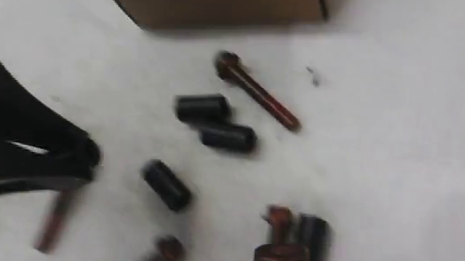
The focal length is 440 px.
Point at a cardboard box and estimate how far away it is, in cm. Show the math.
Location: (155, 8)
Opposite edges: (122, 8), (326, 8)
Apparent size = 326 − 122 = 204 px
Physical size ≈ 12.9 cm
Distance from the camera = focal length × physical size ÷ apparent size = 440 × 12.9 ÷ 204 = 27.8 cm
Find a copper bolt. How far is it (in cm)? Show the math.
Location: (230, 70)
Opposite edges: (216, 55), (293, 130)
Apparent size = √((293 − 216)² + (130 − 55)²) = 107 px
Physical size ≈ 6.5 cm
Distance from the camera = focal length × physical size ÷ apparent size = 440 × 6.5 ÷ 107 = 26.7 cm
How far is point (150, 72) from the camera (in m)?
0.28
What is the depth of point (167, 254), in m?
0.25
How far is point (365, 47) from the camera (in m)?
0.26
